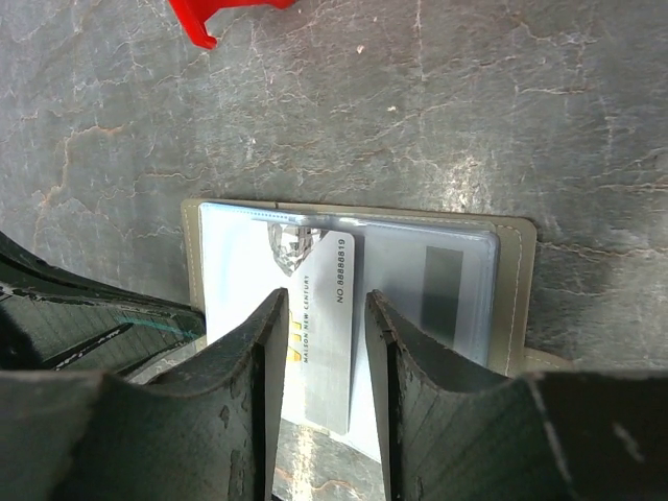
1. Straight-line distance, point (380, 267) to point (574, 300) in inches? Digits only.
2.6
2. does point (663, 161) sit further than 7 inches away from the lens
no
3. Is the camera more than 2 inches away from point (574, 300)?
yes
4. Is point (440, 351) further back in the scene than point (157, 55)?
no
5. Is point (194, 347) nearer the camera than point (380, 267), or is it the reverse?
point (380, 267)
